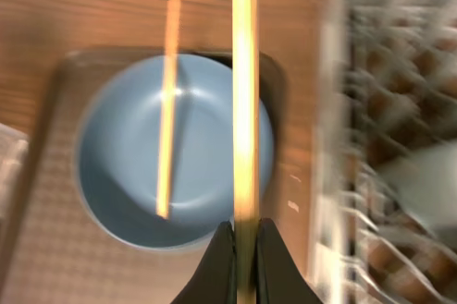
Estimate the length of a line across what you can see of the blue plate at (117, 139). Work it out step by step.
Physical size ~ 20.0 cm
Edge pixels: (154, 57), (154, 249)
Apparent size = 249 - 57 = 192 px
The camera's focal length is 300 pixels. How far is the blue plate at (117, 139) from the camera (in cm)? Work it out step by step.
Depth = focal length * physical size / apparent size = 300 * 20.0 / 192 = 31.2 cm
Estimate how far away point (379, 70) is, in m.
0.337
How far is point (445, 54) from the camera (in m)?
0.329
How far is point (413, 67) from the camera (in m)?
0.333
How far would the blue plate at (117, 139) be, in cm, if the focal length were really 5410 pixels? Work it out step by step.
Depth = focal length * physical size / apparent size = 5410 * 20.0 / 192 = 563.5 cm
